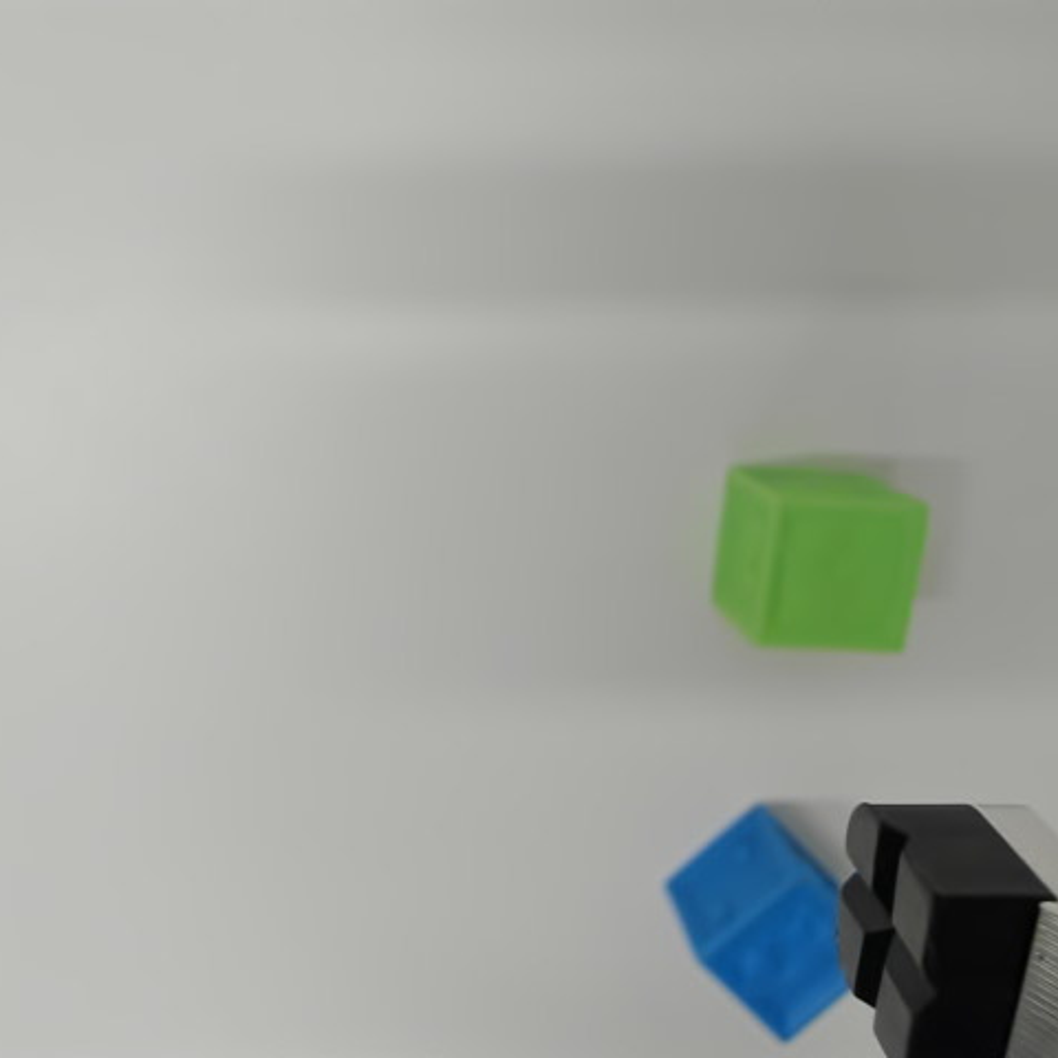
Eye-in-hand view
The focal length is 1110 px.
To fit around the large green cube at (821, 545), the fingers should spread 7 cm.
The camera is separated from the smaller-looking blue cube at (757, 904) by 43 cm.
